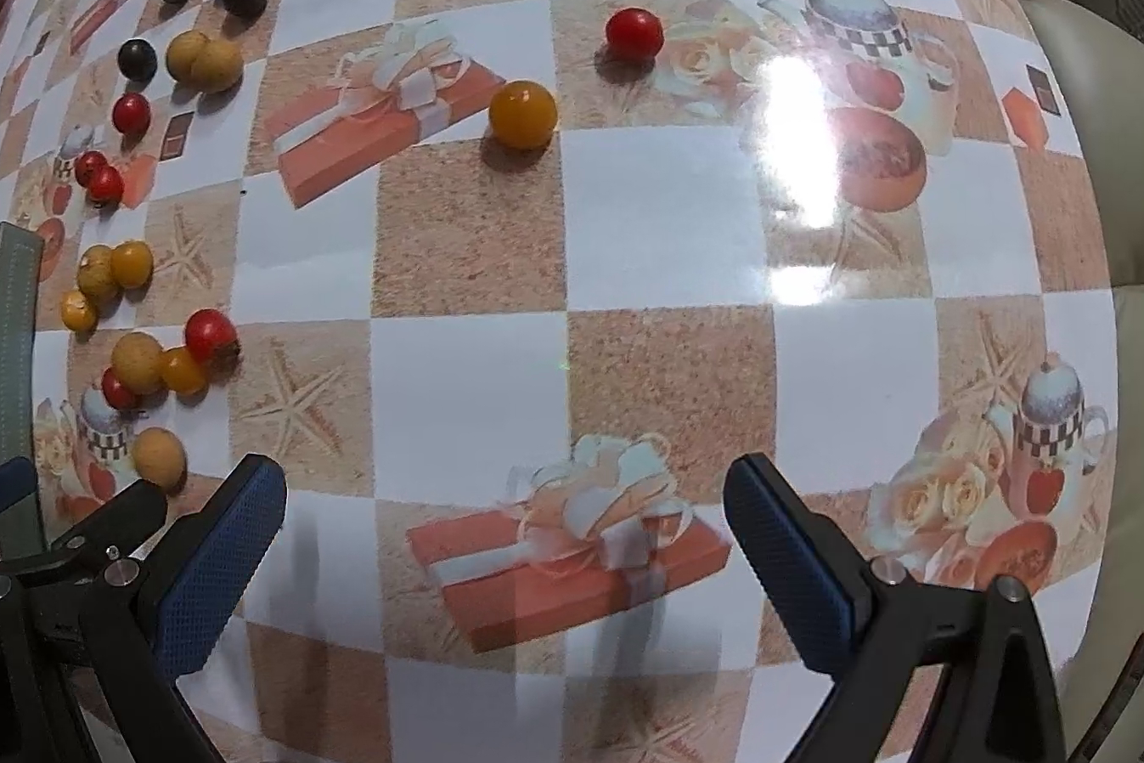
- Tell me how far into the scene the round tan-brown fruit at (98,285) sits, measured from the camera. (Unit: cm) No need to be exact. Digits only.
= 19
- Set the gripper width for the orange-yellow tomato at (522,112): how wide is it, in cm? No need to be exact. Digits only.
= 2
